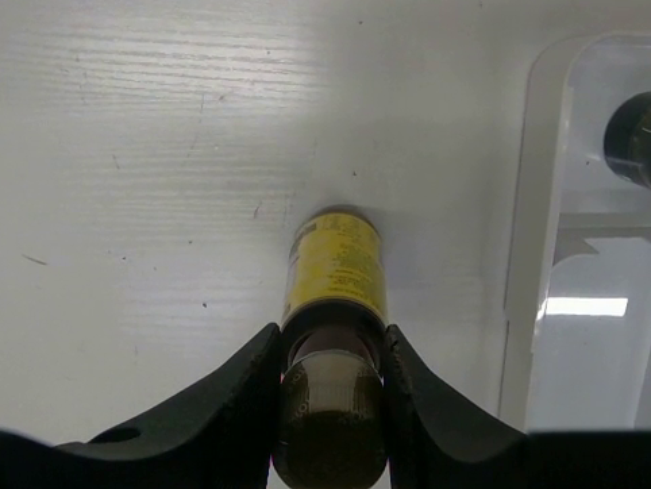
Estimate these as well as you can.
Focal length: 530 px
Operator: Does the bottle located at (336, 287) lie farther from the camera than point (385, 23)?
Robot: no
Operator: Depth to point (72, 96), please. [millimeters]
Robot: 246 millimeters
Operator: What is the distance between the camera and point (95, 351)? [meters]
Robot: 0.286 meters
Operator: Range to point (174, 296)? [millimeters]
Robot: 275 millimeters
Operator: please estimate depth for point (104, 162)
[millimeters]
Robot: 255 millimeters
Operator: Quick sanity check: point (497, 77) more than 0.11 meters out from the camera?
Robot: yes
